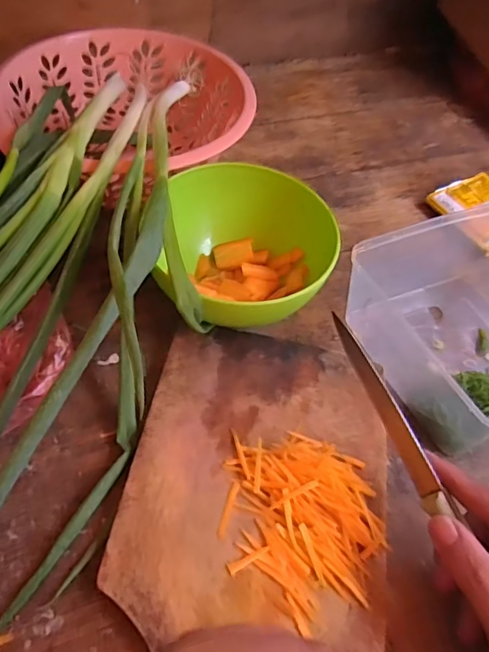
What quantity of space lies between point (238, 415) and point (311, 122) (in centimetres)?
41.7

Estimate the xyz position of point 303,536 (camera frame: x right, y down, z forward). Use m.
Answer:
(0.034, 0.124, 0.320)

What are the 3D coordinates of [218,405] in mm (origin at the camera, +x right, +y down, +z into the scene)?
(-19, 55, 369)

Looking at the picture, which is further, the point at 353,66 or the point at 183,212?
the point at 353,66

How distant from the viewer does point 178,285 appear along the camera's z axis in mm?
346

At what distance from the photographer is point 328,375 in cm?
39.1

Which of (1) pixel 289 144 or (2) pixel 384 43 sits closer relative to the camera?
(1) pixel 289 144

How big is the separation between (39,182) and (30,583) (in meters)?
0.257

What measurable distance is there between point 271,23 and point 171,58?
8.10 inches

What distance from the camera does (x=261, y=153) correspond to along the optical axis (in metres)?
0.576

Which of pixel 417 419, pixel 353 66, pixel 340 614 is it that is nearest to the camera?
pixel 340 614

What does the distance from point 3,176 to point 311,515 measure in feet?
1.025

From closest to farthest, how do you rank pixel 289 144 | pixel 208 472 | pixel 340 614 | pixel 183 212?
pixel 340 614
pixel 208 472
pixel 183 212
pixel 289 144

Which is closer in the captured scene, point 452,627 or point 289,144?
point 452,627

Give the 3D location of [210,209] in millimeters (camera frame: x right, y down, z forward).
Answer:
(-31, -103, 447)

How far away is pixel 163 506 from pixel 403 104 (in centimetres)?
57.8

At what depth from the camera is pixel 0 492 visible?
0.940ft

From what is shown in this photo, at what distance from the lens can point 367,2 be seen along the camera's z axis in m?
0.685

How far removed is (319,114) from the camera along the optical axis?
0.635 metres

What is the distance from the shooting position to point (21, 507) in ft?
1.077

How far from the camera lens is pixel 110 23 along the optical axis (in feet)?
1.881

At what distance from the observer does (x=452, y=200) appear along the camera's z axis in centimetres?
53.3

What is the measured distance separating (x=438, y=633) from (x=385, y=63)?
0.708 m
